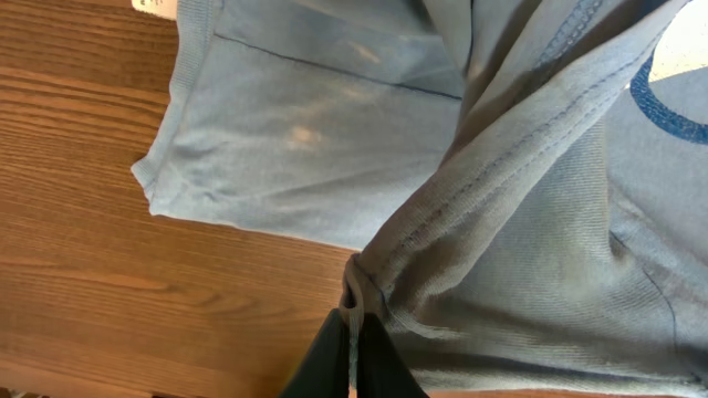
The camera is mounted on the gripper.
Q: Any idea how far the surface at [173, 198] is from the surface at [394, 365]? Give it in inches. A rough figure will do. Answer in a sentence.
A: My estimate is 8 in.
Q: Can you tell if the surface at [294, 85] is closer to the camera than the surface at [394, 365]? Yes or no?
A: No.
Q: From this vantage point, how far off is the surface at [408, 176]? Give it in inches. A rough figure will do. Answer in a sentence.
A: I'd estimate 8 in.
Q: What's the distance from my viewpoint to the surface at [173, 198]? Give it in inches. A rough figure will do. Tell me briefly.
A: 9 in from the camera.
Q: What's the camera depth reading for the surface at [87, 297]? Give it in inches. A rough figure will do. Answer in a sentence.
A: The surface at [87, 297] sits about 12 in away.
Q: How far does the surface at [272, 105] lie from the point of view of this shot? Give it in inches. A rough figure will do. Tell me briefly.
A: 7 in, roughly.
